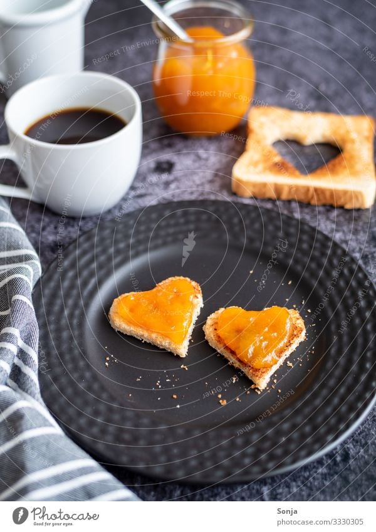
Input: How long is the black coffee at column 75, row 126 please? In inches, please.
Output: It's 2.6 inches long.
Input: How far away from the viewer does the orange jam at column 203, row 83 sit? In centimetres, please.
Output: The camera is 61.8 centimetres from the orange jam at column 203, row 83.
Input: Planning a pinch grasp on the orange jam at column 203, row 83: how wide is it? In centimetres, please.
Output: Roughly 7.1 centimetres.
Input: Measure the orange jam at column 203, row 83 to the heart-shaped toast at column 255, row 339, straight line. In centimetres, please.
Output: My estimate is 20.2 centimetres.
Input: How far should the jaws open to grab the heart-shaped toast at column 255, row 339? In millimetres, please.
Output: That'd be about 54 millimetres.
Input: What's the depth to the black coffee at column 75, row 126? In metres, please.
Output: 0.597 metres or so.
